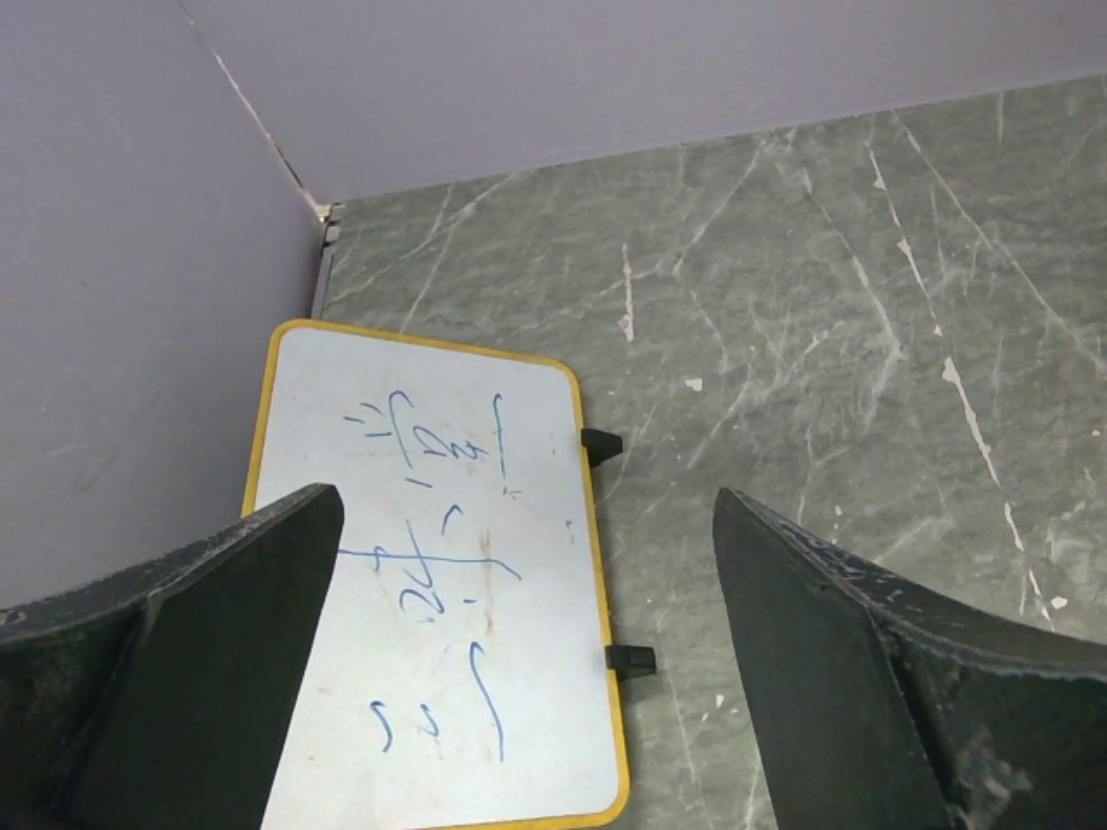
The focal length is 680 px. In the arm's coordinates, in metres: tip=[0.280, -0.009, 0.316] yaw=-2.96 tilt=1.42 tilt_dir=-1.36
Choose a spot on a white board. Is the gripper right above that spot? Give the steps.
White board: at (459, 701)
Where the gripper would land: (641, 710)
Error right in the picture ≈ -0.091 m
Error up in the picture ≈ -0.005 m
Picture right, in the arm's axes = (cos(yaw), sin(yaw)) = (cos(-2.96), sin(-2.96)) = (-0.984, -0.181)
Picture up, in the arm's axes = (-sin(yaw), cos(yaw)) = (0.181, -0.984)
Move = error right * picture right + error up * picture up = -0.091 * (-0.984, -0.181) + (-0.005) * (0.181, -0.984) = (0.089, 0.021) m
Goal = tip + move = (0.280, -0.009) + (0.089, 0.021) = (0.369, 0.012) m
Length of the move = sqrt(0.089^2 + 0.021^2) = 0.091 m
Lined up (within 0.02 m)? 0.091 >= 0.02, so no
